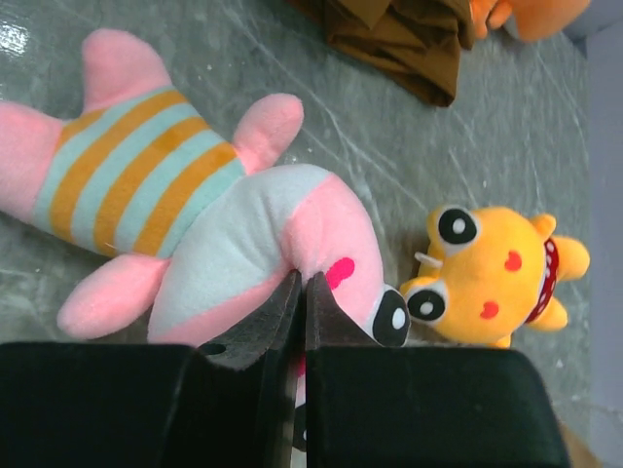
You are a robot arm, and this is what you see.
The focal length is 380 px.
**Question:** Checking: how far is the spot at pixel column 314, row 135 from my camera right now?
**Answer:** Seen from the camera, the spot at pixel column 314, row 135 lies at a depth of 29.5 cm.

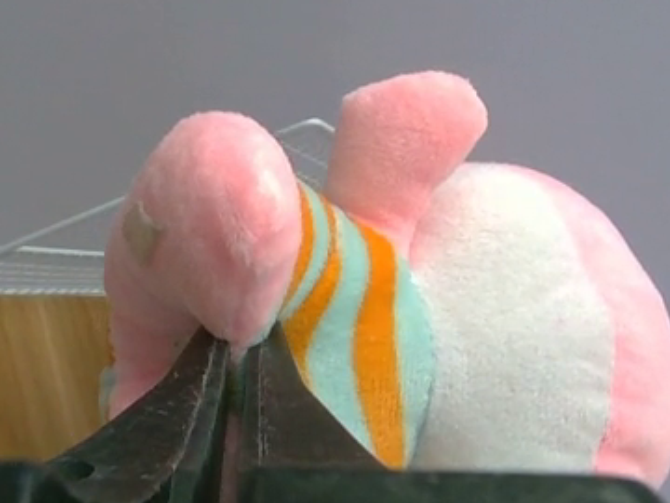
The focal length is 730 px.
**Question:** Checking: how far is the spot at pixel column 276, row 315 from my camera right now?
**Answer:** Seen from the camera, the spot at pixel column 276, row 315 lies at a depth of 13.3 cm.

